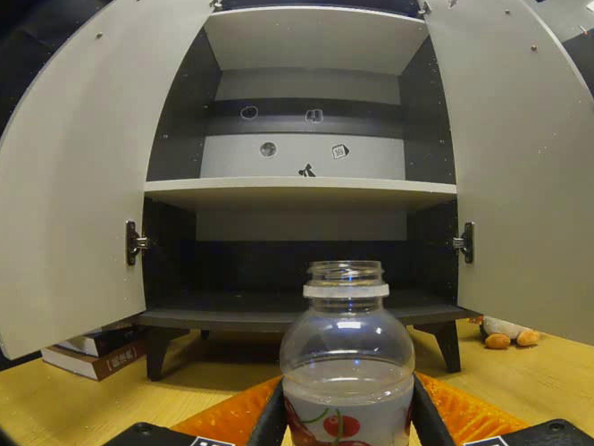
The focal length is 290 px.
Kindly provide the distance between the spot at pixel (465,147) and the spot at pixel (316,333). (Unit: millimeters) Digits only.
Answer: 366
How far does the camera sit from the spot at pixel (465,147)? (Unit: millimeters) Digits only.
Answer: 337
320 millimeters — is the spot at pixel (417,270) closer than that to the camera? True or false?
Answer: False
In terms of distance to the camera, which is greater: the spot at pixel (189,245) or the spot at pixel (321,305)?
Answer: spot at pixel (189,245)
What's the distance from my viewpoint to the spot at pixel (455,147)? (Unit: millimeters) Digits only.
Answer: 368
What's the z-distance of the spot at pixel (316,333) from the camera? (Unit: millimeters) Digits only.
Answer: 108
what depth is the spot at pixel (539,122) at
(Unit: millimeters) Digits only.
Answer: 190
